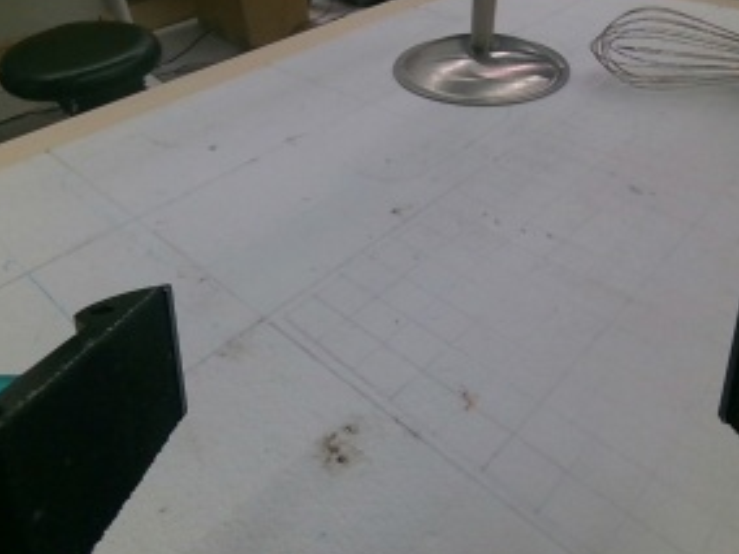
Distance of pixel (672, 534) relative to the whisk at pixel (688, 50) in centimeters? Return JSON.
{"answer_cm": 45.8}
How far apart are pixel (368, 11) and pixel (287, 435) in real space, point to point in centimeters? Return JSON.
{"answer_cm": 53.3}
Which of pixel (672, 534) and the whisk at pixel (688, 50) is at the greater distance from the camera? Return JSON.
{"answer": "whisk at pixel (688, 50)"}
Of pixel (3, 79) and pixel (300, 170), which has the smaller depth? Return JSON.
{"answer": "pixel (300, 170)"}
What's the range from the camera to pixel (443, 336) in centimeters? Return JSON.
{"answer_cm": 26.2}
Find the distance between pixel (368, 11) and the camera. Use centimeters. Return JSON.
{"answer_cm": 62.3}
